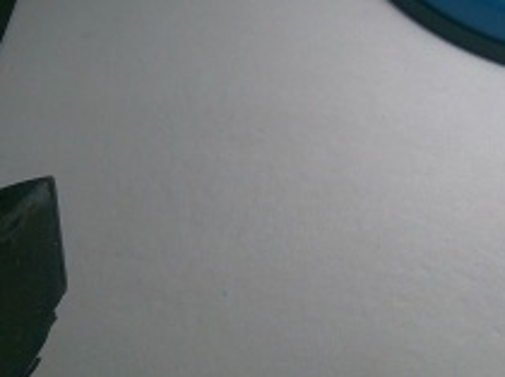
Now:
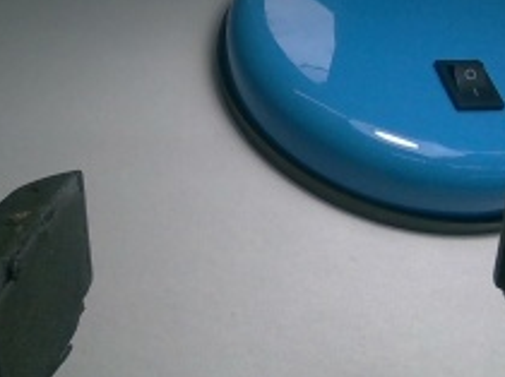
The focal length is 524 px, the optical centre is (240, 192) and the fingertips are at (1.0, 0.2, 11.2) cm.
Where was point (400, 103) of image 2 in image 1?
out of view
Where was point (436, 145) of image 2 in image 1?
out of view
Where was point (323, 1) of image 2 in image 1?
out of view
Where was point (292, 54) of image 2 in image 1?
out of view
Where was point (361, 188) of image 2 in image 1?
[490, 30]
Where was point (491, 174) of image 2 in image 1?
out of view
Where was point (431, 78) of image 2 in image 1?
out of view
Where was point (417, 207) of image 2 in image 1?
out of view
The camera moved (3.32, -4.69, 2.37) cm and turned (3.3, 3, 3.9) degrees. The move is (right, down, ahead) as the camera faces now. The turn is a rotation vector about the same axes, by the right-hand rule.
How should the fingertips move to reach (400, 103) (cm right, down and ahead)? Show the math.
Match in image 1: out of view, so can't triangulate
Depth by eye ≈ 15.3 cm
Right of the camera = (x - centre x) · depth / focal length = (400 - 240) · 15.3 / 524 = 4.7 cm
Down from the camera = (y - centre y) · depth / focal length = (103 - 192) · 15.3 / 524 = -2.6 cm
From the fingertips = (right, down, depth) - fingertips = (4.7, -2.6, 15.3) - (1.0, 0.2, 11.2) = (3.7, -2.8, 4.1) cm
Between the fingers? no
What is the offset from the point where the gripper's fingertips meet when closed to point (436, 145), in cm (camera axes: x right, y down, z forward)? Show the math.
Match in image 1: out of view, so can't triangulate
Depth by eye ≈ 14.5 cm
Right of the camera = (x - centre x) · depth / focal length = (436 - 240) · 14.5 / 524 = 5.4 cm
Down from the camera = (y - centre y) · depth / focal length = (145 - 192) · 14.5 / 524 = -1.3 cm
From the fingertips = (right, down, depth) - fingertips = (5.4, -1.3, 14.5) - (1.0, 0.2, 11.2) = (4.4, -1.5, 3.3) cm
Between the fingers? no
